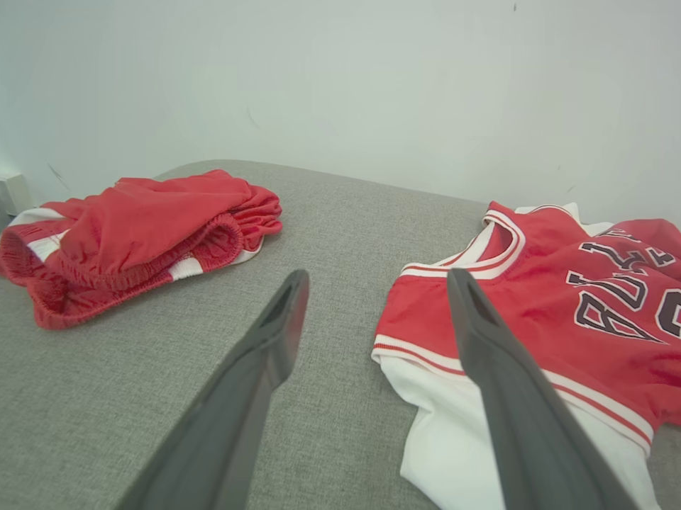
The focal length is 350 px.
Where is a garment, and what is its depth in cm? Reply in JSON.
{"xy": [91, 250], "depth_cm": 19.9}
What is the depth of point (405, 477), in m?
0.174
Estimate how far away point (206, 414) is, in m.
0.064
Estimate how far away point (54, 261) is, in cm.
20.9
